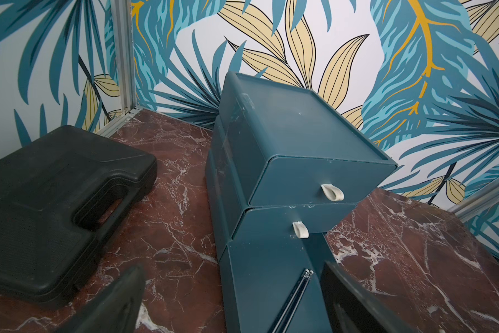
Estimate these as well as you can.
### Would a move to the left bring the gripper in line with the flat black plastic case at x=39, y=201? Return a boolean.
True

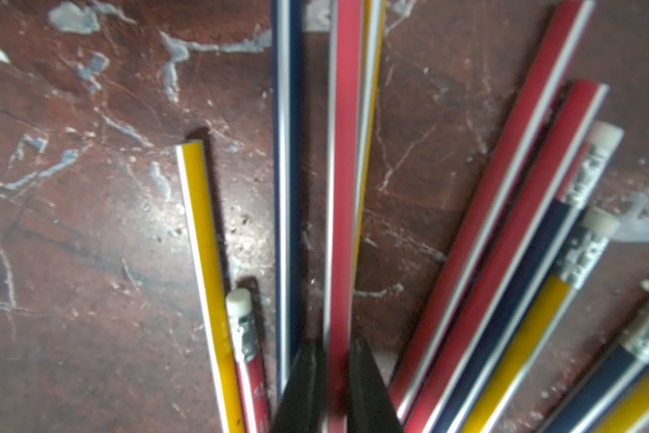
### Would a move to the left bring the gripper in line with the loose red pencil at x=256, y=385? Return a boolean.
True

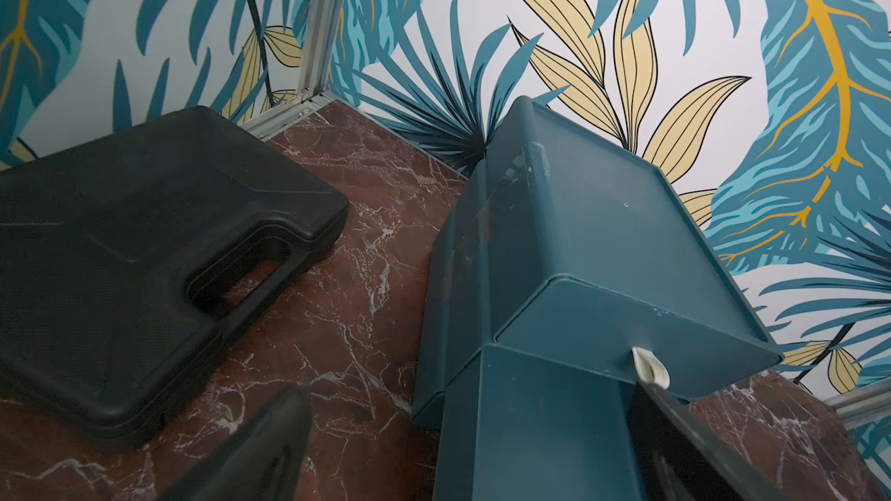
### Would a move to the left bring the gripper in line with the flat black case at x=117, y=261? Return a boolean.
True

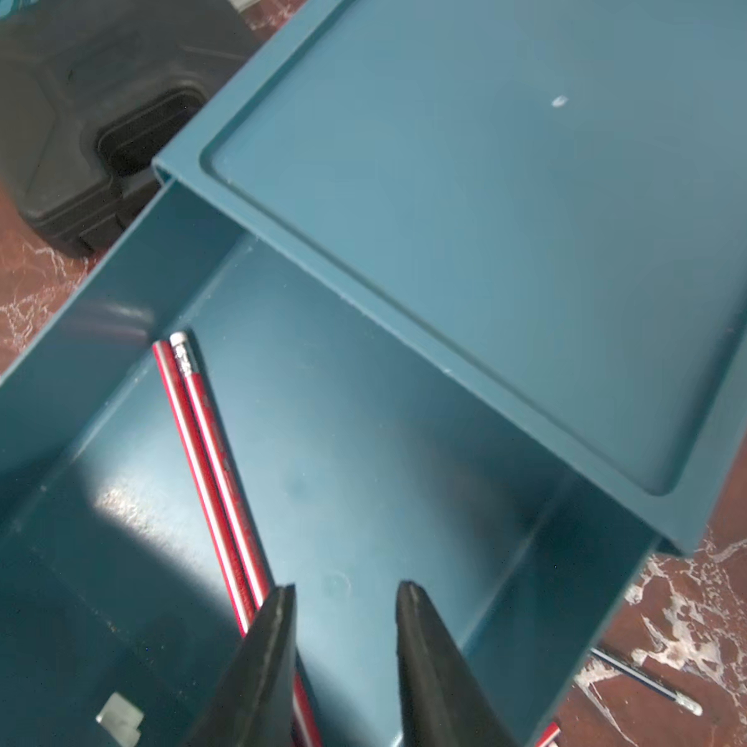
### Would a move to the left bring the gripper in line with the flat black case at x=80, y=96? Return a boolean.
True

